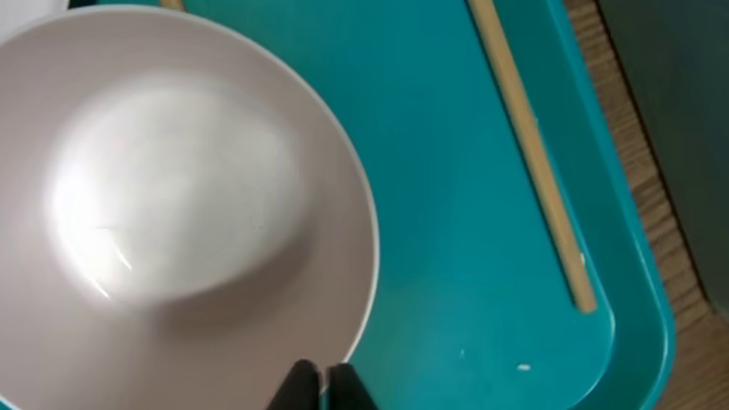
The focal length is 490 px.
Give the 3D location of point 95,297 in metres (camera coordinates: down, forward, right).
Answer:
(0.029, 0.148, -0.086)

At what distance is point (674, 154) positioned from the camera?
0.196 meters

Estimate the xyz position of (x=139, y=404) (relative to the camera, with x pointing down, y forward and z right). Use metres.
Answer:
(0.057, 0.132, -0.064)

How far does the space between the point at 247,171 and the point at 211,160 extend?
1.2cm

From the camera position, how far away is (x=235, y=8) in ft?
0.526

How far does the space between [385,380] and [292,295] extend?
0.075 metres

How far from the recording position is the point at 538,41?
0.580 ft

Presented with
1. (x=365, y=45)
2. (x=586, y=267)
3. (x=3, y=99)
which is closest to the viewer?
(x=3, y=99)

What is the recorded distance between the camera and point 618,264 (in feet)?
0.661

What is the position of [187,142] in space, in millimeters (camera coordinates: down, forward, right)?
(-19, 148, -55)

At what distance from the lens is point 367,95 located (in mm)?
175

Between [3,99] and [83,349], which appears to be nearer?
[3,99]

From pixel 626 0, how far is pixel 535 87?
0.040 meters

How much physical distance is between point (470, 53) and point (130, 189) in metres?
0.127

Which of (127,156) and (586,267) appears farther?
(586,267)

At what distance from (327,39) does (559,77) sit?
0.083 m

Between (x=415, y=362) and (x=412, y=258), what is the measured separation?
1.79 inches

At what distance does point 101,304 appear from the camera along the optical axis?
0.486 ft

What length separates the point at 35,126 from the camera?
0.124 meters

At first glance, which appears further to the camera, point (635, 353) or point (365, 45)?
point (635, 353)

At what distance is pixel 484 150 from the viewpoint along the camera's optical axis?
18.9 cm

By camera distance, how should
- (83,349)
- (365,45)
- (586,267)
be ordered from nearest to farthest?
(83,349)
(365,45)
(586,267)

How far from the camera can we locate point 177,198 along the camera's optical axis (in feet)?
0.501
